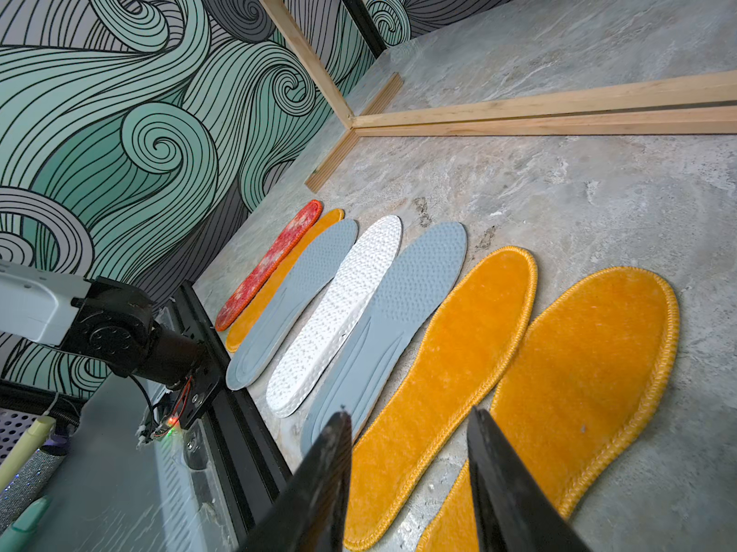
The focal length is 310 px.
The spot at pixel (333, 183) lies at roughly 56.1 centimeters from the camera.
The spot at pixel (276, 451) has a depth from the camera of 31.9 centimeters.
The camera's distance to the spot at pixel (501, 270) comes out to 24.6 centimeters.
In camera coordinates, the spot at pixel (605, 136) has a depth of 25.3 centimeters.
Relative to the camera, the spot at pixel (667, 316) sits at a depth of 16.1 centimeters.
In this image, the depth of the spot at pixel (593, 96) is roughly 23.6 centimeters.
